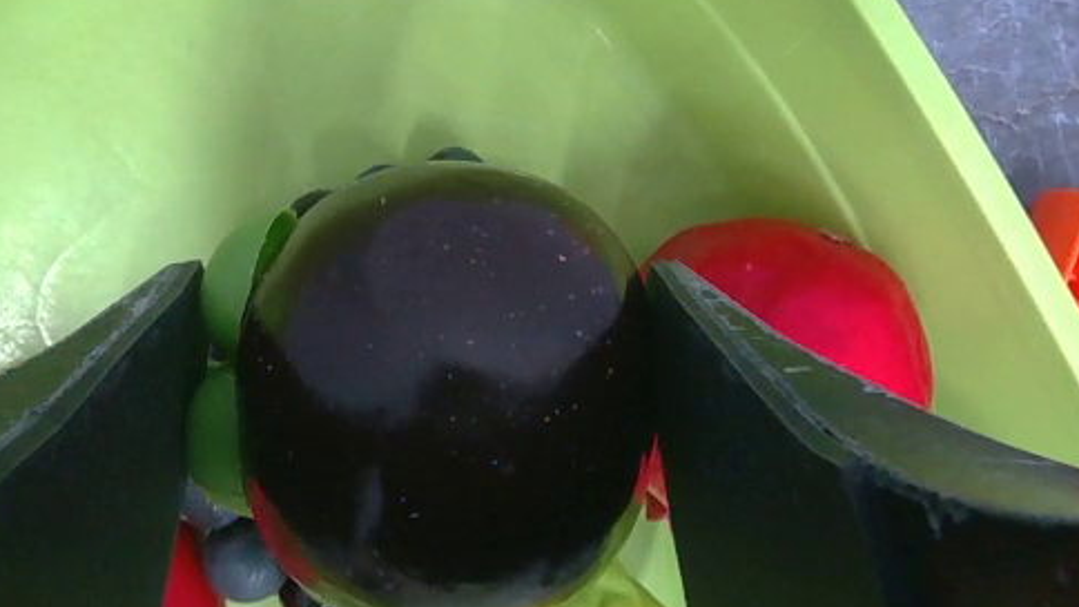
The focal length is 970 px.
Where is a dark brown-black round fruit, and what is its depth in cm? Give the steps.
Location: (446, 391)
Endpoints: (239, 406), (647, 388)
Apparent span = √((647 − 239)² + (406 − 388)²) = 408 px
True span ≈ 5.3 cm
Distance from the camera = focal length × true span / apparent span = 970 × 5.3 / 408 = 12.6 cm
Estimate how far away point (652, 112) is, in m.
0.255
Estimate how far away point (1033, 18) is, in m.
0.291
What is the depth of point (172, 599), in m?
0.186
